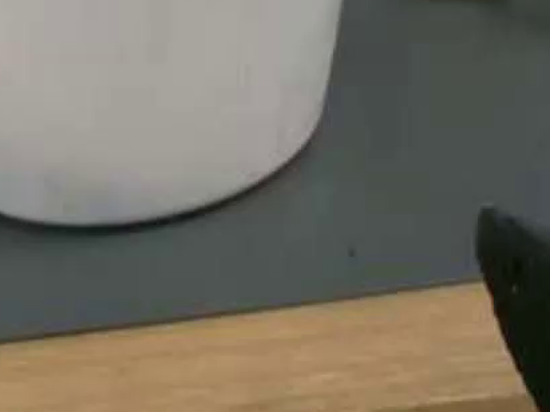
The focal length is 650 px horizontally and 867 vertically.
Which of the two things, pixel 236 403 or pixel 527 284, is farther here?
pixel 236 403

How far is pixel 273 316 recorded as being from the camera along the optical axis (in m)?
0.223

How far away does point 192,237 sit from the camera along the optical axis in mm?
252

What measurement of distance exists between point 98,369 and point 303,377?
65 millimetres

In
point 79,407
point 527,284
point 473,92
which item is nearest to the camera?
point 527,284

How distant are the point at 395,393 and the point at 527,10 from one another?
0.282 metres

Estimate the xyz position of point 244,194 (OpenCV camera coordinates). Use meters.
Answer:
(-0.014, -0.004, 0.274)

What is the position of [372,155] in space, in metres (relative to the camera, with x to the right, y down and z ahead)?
(0.041, -0.016, 0.298)

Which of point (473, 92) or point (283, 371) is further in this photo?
point (473, 92)

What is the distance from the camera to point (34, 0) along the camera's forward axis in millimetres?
203

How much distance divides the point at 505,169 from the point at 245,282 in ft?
0.400

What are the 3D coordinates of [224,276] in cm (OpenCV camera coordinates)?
(-1.9, 1.9, 23.6)

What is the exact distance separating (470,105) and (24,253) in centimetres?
21.5

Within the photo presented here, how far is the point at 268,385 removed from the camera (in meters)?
0.200

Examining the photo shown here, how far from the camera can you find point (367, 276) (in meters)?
0.238

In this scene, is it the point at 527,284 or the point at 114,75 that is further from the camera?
the point at 114,75

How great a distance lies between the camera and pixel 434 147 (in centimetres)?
30.1

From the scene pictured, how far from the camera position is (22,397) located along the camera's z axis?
19.4 centimetres

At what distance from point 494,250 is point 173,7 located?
0.426 feet

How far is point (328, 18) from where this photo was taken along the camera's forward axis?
0.906 feet

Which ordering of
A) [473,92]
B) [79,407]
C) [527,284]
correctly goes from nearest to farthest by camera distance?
[527,284] < [79,407] < [473,92]

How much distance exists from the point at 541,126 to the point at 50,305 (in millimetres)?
224

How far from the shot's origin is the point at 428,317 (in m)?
0.223
